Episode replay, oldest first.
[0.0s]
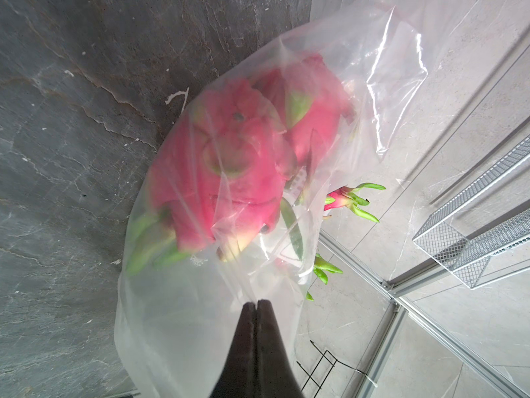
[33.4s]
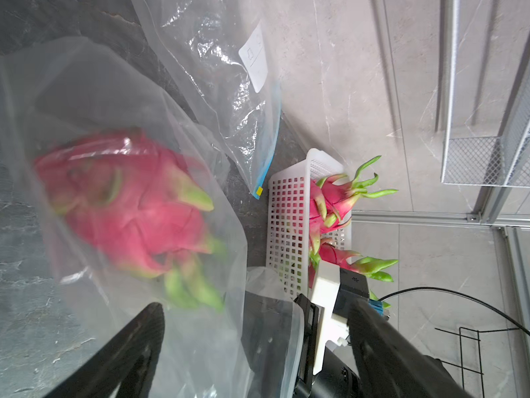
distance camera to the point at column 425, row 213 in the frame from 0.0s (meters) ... 0.595
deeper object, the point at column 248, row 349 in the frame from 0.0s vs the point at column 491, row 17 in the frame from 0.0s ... point at column 491, row 17 in the frame from 0.0s
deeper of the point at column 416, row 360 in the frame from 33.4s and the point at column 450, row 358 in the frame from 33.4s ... point at column 450, row 358 in the frame from 33.4s
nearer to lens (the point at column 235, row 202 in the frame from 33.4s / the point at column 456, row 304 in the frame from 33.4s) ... point at column 235, row 202 in the frame from 33.4s
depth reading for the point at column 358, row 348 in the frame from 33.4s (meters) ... 0.096
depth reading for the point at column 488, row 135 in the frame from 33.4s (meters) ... 0.466
